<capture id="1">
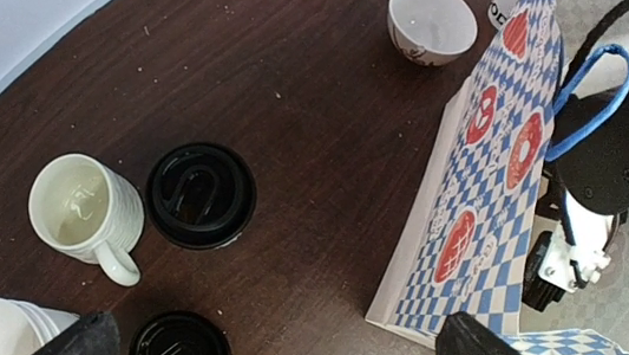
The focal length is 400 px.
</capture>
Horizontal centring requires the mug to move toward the right.
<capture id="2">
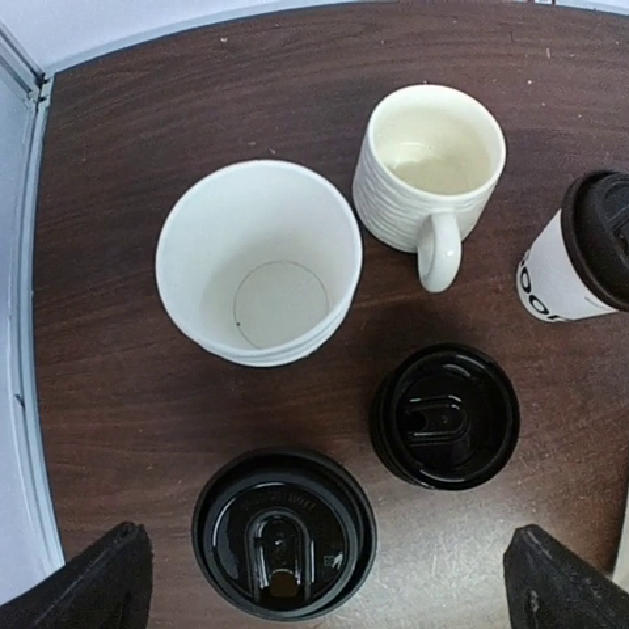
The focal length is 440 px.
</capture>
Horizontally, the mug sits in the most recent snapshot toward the right.
